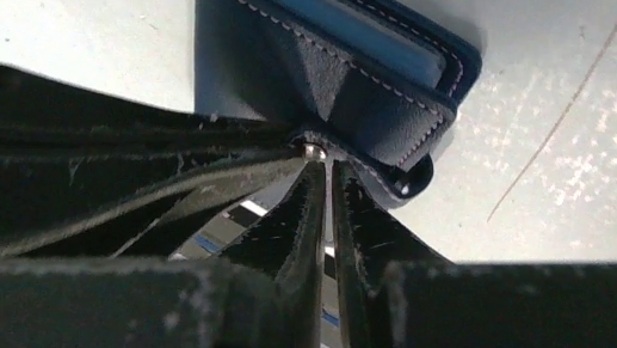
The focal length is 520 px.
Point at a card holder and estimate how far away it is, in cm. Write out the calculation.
Position in the image: (320, 58)
Opposite edges: (195, 4), (451, 123)
Apparent span = √((451 - 195)² + (123 - 4)²) = 282 px
Real span ≈ 7.6 cm
Distance from the camera = focal length × real span / apparent span = 520 × 7.6 / 282 = 14.0 cm
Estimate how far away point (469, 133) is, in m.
0.140
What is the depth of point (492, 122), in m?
0.132
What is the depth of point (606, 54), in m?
0.102
